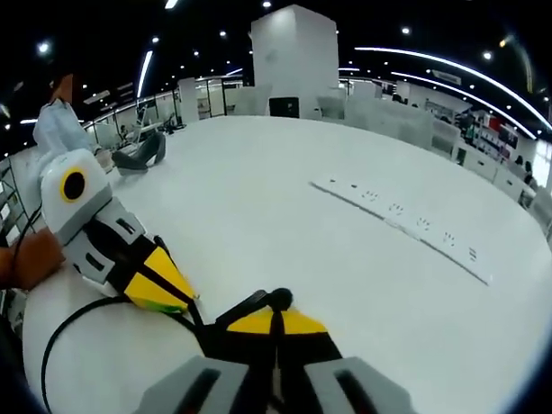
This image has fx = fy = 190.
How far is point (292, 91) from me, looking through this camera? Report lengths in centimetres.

228.9 centimetres.

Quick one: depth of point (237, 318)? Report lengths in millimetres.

113 millimetres.

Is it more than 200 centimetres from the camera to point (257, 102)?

No.

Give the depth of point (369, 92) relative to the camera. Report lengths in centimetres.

164.1 centimetres.

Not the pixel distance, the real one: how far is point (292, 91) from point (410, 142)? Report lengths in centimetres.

213.5 centimetres.

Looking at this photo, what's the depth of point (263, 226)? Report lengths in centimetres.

20.1 centimetres.

